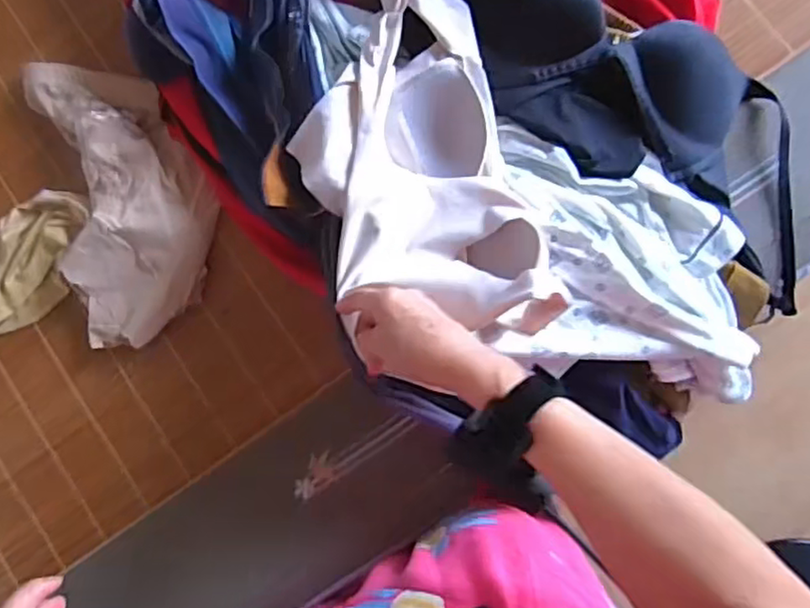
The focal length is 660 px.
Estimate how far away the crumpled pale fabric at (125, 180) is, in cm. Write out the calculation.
Opposite edges: (73, 65), (134, 349)
Physical span ≈ 32.9 cm
Span in pixels = √((134 − 73)² + (349 − 65)²) = 290 px
Distance = focal length × physical span / span in pixels = 660 × 32.9 / 290 = 74.9 cm
